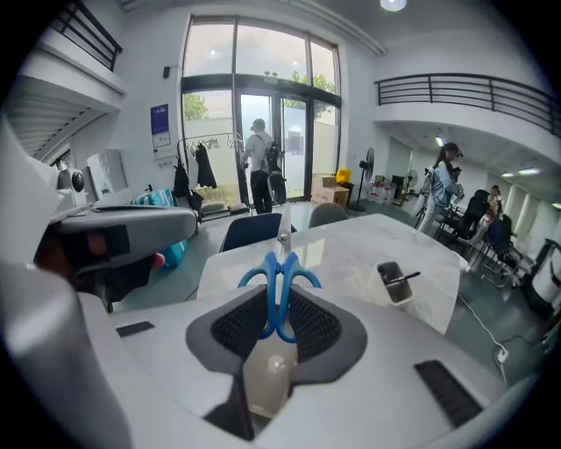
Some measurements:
d(the person located at (264,171), the spot at pixel (268,145))	0.34 m
distance from camera to the person located at (264,171)	1.61 m
camera-to-spot at pixel (268,145) distance	1.52 m
